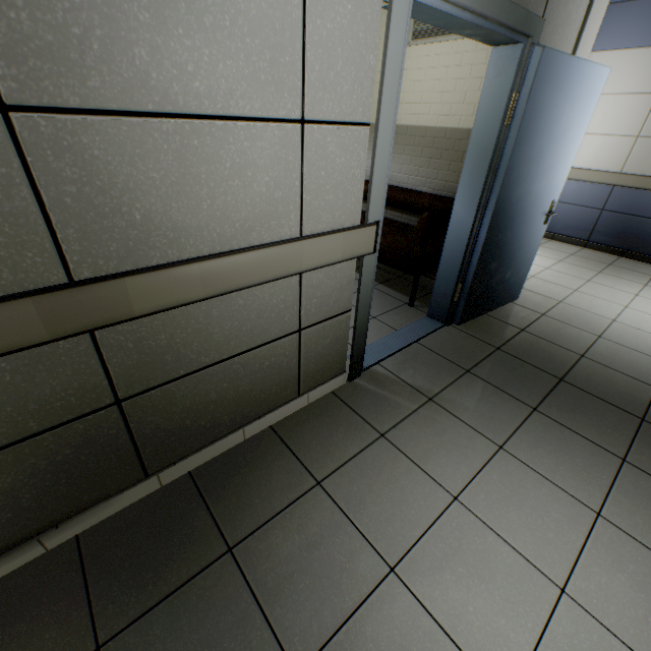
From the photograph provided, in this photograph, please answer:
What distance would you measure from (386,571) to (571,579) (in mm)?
795

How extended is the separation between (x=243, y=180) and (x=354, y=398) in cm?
154

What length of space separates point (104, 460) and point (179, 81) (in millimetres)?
1480

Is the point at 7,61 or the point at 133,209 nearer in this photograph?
the point at 7,61

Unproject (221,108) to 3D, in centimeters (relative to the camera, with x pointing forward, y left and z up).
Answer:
(111, 35, 74)

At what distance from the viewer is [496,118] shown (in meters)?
2.23

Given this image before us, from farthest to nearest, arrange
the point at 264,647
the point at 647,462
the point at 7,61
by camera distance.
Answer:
1. the point at 647,462
2. the point at 264,647
3. the point at 7,61

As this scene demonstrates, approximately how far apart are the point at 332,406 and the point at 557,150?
2724 mm

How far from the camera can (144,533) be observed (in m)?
1.47

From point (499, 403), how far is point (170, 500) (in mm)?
2113

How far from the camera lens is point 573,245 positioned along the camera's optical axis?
18.1 feet

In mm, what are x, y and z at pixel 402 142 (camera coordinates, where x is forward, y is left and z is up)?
(3791, -894, 2127)

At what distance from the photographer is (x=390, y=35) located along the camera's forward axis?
4.46ft

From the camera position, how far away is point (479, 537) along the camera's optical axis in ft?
4.99

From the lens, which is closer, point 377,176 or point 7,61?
point 7,61

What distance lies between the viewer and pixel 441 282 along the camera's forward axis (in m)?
2.96

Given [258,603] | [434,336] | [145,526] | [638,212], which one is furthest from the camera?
[638,212]

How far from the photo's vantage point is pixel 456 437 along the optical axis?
6.56 feet

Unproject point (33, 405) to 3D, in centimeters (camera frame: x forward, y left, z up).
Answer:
(113, 102, -28)

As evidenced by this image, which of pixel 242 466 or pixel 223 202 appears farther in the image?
pixel 242 466

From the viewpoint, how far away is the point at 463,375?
8.21 feet

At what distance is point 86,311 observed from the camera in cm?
107

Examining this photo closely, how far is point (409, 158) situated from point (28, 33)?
12.0ft
